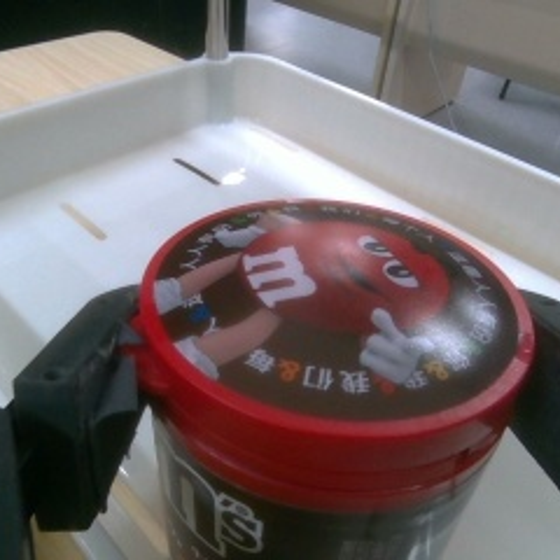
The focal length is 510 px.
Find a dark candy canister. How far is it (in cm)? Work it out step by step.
Position in the image: (337, 316)
Edge pixels: (141, 380), (521, 380)
Size in pixels = 521 − 141 = 380 px
True size ≈ 5.4 cm
Distance from the camera = focal length × true size ÷ size in pixels = 510 × 5.4 ÷ 380 = 7.2 cm
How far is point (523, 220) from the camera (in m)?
0.210
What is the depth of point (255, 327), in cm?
7.6
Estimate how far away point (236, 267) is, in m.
0.088
